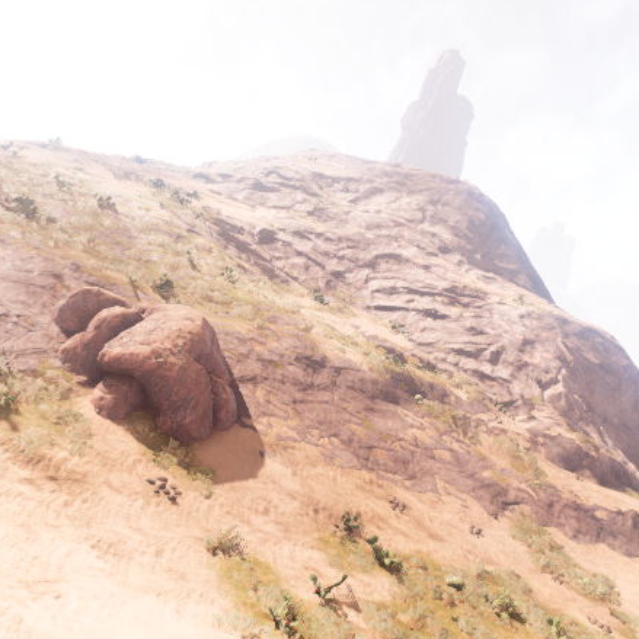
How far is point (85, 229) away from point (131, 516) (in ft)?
43.1

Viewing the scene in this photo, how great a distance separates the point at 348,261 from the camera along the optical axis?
3144cm

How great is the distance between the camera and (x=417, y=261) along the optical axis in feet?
112

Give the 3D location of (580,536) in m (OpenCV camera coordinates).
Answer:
(9.15, 7.66, 16.34)

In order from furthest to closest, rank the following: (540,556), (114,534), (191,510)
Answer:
(540,556) → (191,510) → (114,534)

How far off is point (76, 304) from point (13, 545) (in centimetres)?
764

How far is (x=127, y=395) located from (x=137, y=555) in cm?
482

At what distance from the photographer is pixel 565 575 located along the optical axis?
13.2 metres

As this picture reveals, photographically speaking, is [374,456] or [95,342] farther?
[374,456]

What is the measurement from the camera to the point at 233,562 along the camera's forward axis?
833 centimetres

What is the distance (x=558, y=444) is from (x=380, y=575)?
14.7 meters

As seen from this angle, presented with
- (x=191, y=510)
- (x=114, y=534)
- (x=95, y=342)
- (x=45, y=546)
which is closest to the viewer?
(x=45, y=546)

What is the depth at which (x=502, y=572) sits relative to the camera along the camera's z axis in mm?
12136

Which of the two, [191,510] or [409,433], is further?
[409,433]

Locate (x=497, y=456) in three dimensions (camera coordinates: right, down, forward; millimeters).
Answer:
(7019, 5452, 18465)

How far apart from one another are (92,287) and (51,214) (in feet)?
20.0

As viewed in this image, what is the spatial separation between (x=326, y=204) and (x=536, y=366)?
2099 cm

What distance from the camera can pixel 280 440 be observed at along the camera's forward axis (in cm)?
1342

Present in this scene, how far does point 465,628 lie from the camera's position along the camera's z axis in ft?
28.9

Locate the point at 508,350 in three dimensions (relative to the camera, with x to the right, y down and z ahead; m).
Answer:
(10.58, 1.76, 26.44)

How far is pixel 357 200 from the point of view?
141 ft

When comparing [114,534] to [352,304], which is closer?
[114,534]

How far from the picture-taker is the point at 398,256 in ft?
110
